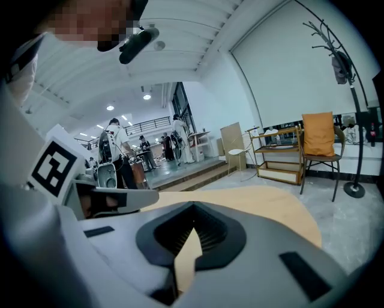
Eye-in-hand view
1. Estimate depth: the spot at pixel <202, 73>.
Looks like 206.6 centimetres.
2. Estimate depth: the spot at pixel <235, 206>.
Looks like 35.5 centimetres.
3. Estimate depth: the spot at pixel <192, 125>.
Looks like 449.4 centimetres.
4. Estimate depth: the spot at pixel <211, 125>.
Looks like 255.6 centimetres.
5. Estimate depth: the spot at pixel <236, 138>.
Looks like 184.7 centimetres.
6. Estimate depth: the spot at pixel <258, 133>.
Looks like 110.8 centimetres.
